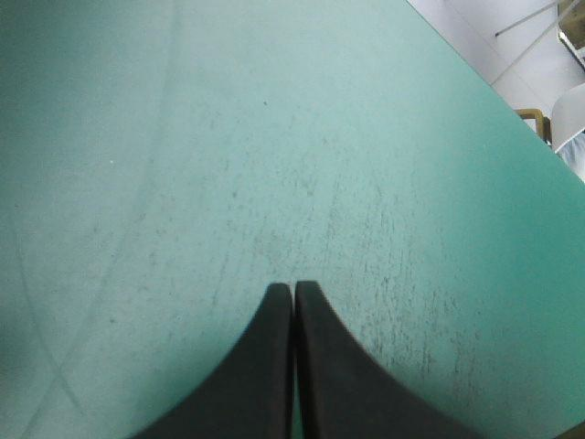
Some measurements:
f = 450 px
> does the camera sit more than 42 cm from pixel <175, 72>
no
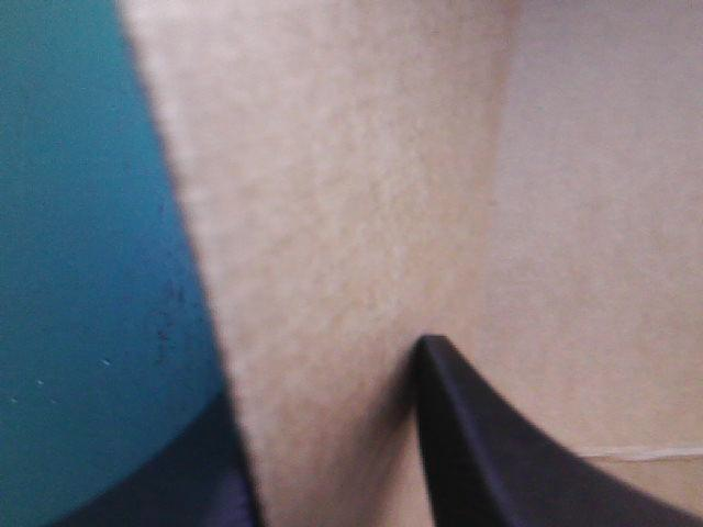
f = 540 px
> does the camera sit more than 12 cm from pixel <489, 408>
no
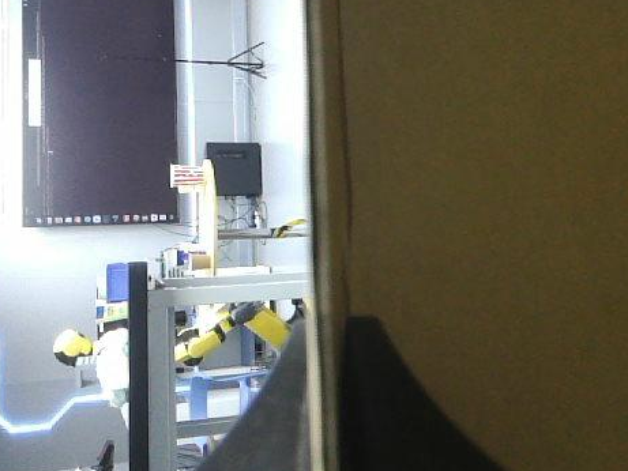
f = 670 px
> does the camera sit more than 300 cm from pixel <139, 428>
no
